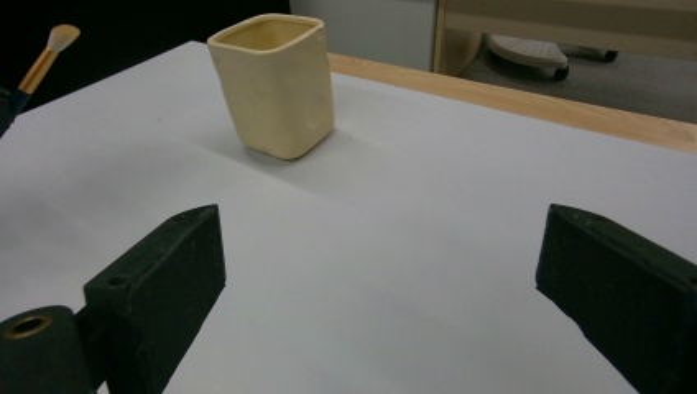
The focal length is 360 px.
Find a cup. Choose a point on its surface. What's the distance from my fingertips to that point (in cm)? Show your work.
Where the fingertips would meet: at (375, 224), depth ≈ 11.2 cm
Cup: at (270, 58), depth ≈ 26.8 cm
Forward = object depth - fingertip depth = 26.8 - 11.2 = 15.6 cm
Right of the fingertips ≈ -6.7 cm
Down from the fingertips ≈ -11.4 cm
Straight-line distance = √(forward² + right² + down²) = √(15.6² + (-6.7)² + (-11.4)²) = 20.5 cm
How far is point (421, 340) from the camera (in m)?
0.208
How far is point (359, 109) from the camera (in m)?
0.407
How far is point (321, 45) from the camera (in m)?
0.302
